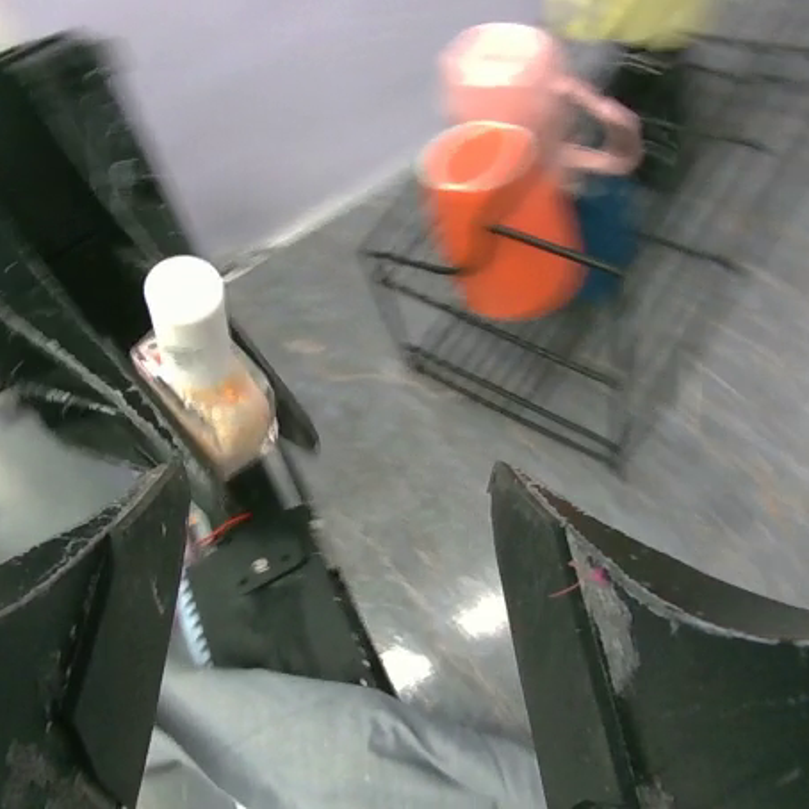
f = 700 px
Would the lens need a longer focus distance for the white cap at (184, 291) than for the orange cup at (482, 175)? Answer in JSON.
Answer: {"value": "no"}
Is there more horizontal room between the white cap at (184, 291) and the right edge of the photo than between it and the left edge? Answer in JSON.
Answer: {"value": "yes"}
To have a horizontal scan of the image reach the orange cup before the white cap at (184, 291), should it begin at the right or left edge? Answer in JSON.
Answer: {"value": "right"}
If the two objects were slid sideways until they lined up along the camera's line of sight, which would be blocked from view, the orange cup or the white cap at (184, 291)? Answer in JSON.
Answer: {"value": "the orange cup"}
